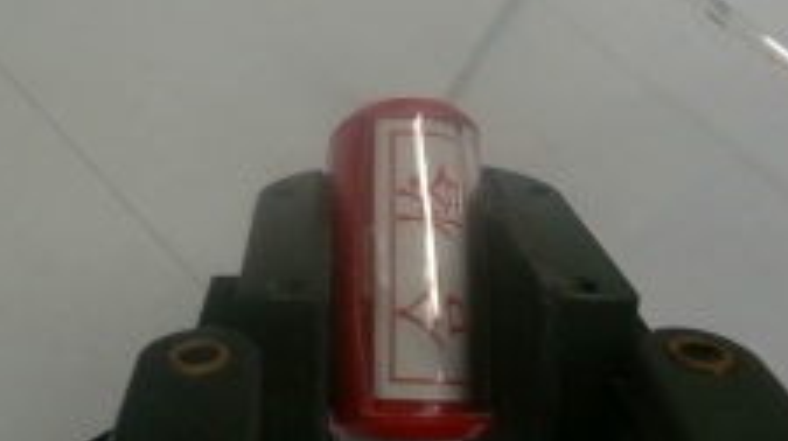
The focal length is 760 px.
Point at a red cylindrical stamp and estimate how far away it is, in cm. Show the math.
Location: (404, 145)
Edge pixels: (405, 99), (410, 439)
Size in pixels = √((410 - 405)² + (439 - 99)²) = 340 px
Real size ≈ 4.2 cm
Depth = focal length × real size / size in pixels = 760 × 4.2 / 340 = 9.4 cm
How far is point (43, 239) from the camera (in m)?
0.210
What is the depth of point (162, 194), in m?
0.219
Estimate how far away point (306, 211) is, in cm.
9.6
